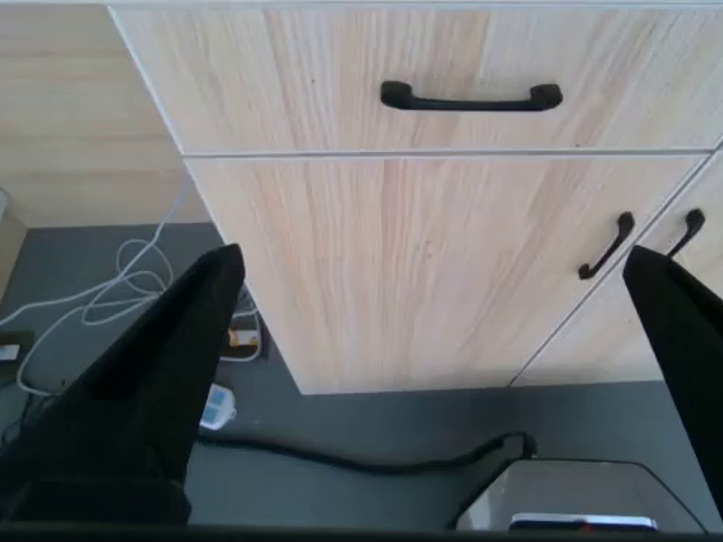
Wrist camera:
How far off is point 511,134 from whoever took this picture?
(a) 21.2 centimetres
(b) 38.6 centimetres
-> b
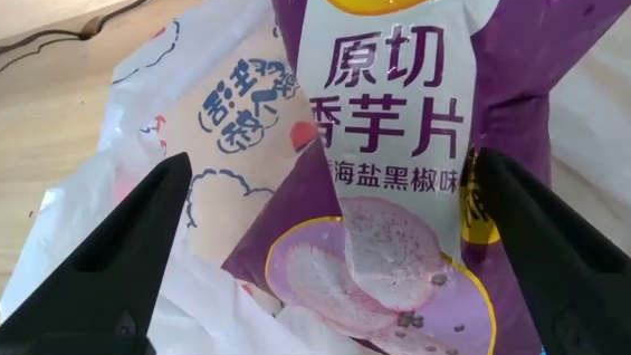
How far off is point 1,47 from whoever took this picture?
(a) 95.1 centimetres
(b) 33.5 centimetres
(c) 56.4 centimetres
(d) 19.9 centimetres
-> c
